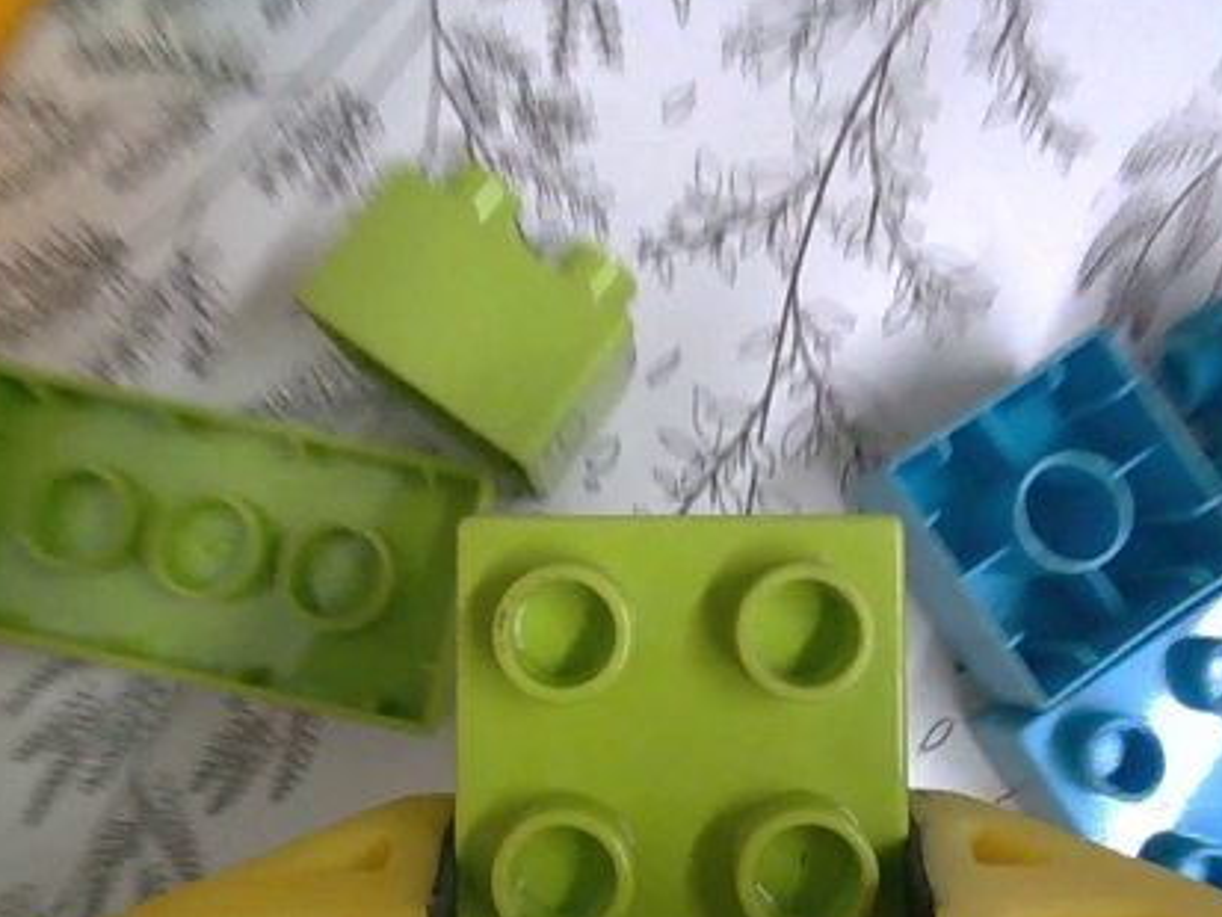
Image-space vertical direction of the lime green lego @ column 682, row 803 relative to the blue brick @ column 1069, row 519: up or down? down
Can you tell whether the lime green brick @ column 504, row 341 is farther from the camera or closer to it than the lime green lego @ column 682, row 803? farther
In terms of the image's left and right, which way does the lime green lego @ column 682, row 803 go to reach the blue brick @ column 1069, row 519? right
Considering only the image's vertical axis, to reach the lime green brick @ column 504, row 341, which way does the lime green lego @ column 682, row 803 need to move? up
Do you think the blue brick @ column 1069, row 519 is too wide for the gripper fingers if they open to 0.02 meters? Yes.
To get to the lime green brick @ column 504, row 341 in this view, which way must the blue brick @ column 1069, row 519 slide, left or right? left
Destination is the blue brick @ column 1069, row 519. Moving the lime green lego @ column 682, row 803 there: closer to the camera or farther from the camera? farther
